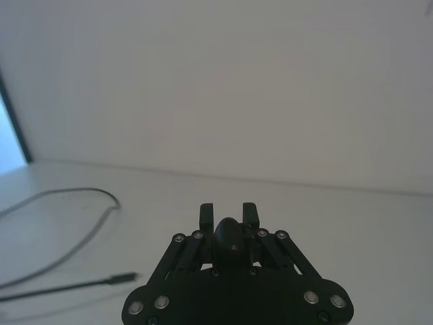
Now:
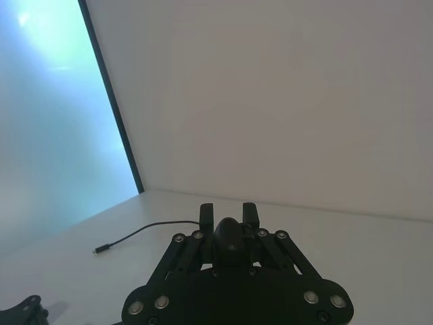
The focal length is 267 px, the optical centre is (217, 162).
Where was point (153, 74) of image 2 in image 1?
[47, 28]
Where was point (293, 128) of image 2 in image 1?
[191, 104]
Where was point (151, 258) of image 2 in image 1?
[47, 222]
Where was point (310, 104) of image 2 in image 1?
[206, 84]
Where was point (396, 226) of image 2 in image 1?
[263, 186]
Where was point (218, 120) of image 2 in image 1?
[121, 88]
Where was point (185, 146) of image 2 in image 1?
[85, 112]
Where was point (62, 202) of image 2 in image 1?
out of view
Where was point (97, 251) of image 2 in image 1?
out of view
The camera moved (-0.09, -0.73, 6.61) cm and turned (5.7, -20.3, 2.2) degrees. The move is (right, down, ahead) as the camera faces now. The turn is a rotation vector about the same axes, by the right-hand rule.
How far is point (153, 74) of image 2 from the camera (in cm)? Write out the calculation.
Match in image 1: (47, 28)
Lens distortion: small
Corrected for the turn = (47, 28) rotated by (-5.7, 20.3, -2.2) degrees = (160, 79)
Parallax in x = 160 - 153 = 7 px, too small to triangulate
Estimated depth: about 73.5 cm
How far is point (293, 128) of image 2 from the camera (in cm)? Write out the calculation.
Match in image 1: (191, 104)
Lens distortion: small
Corrected for the turn = (191, 104) rotated by (-5.7, 20.3, -2.2) degrees = (285, 130)
Parallax in x = 285 - 293 = -8 px, too small to triangulate
Estimated depth: about 54.4 cm
